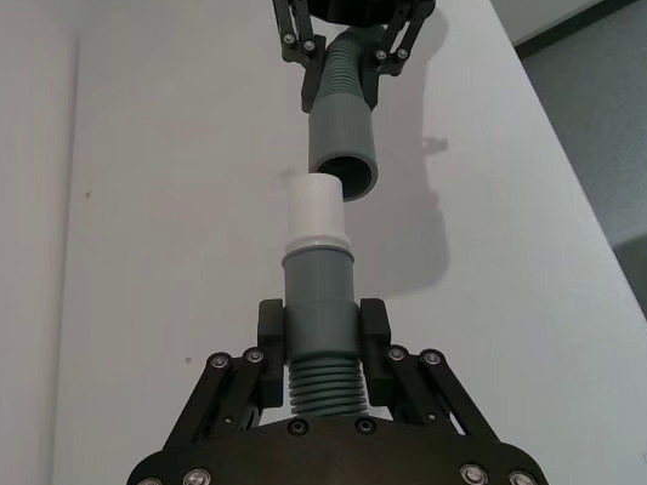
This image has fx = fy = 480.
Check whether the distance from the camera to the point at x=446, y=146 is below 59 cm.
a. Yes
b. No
a
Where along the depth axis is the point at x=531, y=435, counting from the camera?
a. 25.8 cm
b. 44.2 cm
a
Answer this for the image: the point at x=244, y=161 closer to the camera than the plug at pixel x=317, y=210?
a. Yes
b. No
b
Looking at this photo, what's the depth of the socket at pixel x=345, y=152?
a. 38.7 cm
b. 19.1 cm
b
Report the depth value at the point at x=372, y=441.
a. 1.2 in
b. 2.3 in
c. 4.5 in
c
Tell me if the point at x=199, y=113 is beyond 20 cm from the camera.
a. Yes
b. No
a
